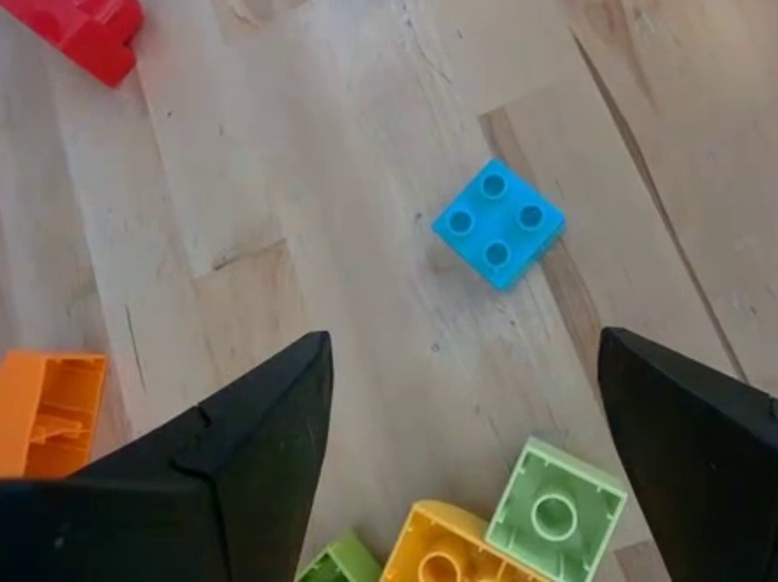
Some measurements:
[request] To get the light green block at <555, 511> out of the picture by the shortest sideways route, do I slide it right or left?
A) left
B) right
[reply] B) right
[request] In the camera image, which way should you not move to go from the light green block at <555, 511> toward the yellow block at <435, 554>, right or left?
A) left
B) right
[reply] B) right
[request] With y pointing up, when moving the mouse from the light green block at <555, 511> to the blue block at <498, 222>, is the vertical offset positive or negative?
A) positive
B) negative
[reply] A) positive
